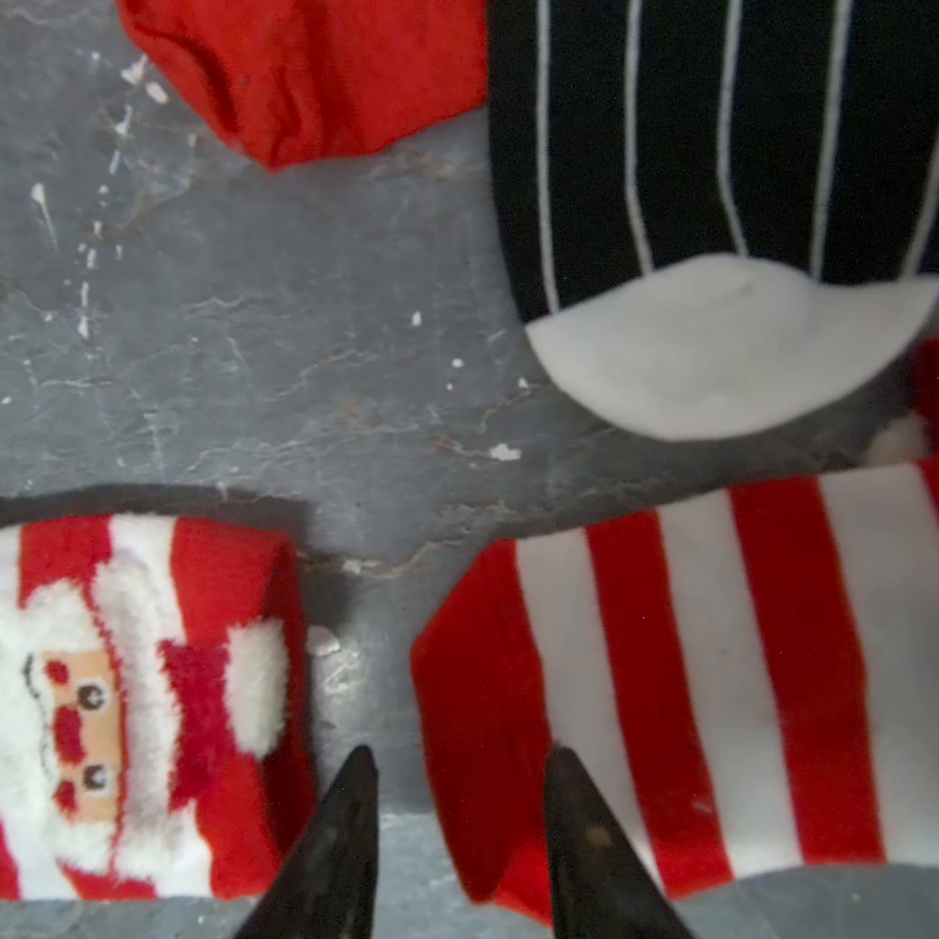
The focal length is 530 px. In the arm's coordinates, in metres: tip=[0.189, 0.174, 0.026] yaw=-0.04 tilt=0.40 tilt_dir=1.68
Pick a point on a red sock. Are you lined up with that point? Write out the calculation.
Red sock: pixel (311, 80)
Where the gripper would land: (474, 743)
Error right in the picture ≈ -0.030 m
Error up in the picture ≈ 0.117 m
Picture right, in the arm's axes = (cos(yaw), sin(yaw)) = (cos(-0.04), sin(-0.04)) = (0.999, -0.040)
Picture up, in the arm's axes = (-sin(yaw), cos(yaw)) = (0.040, 0.999)
Move = error right × picture right + error up × picture up = -0.030 × (0.999, -0.040) + 0.117 × (0.040, 0.999) = (-0.025, 0.118) m
Target = tip + move = (0.189, 0.174) + (-0.025, 0.118) = (0.164, 0.292) m
Distance to move = √((-0.025)² + 0.118²) = 0.121 m
Lined up (within 0.02 m)? 0.121 ≥ 0.02, so no
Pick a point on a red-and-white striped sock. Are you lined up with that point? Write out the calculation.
Red-and-white striped sock: pixel (23, 709)
Where the gripper would land: (474, 743)
Error right in the picture ≈ -0.094 m
Error up in the picture ≈ 0.003 m
Picture right, in the arm's axes = (cos(yaw), sin(yaw)) = (cos(-0.04), sin(-0.04)) = (0.999, -0.040)
Picture up, in the arm's axes = (-sin(yaw), cos(yaw)) = (0.040, 0.999)
Move = error right × picture right + error up × picture up = -0.094 × (0.999, -0.040) + 0.003 × (0.040, 0.999) = (-0.094, 0.007) m
Target = tip + move = (0.189, 0.174) + (-0.094, 0.007) = (0.095, 0.181) m
Distance to move = √((-0.094)² + 0.007²) = 0.094 m
Lined up (within 0.02 m)? 0.094 ≥ 0.02, so no
